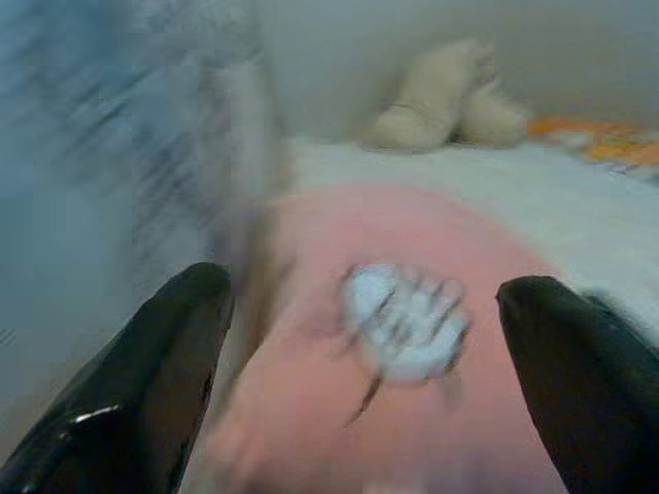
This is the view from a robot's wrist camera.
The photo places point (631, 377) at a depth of 62 millimeters.
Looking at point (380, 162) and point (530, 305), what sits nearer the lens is point (530, 305).
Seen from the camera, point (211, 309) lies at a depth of 90 millimeters.
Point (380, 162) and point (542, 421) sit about 933 millimeters from each other.
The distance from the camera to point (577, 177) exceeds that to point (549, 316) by 833 millimeters.
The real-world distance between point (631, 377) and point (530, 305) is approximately 28 millimeters.
